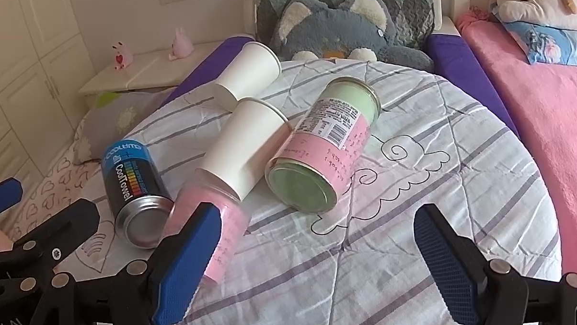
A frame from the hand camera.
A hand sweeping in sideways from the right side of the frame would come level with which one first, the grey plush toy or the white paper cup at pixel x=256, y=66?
the grey plush toy
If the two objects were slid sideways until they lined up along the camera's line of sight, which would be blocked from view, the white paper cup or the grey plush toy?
the grey plush toy
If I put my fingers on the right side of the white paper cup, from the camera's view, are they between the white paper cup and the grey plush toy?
yes
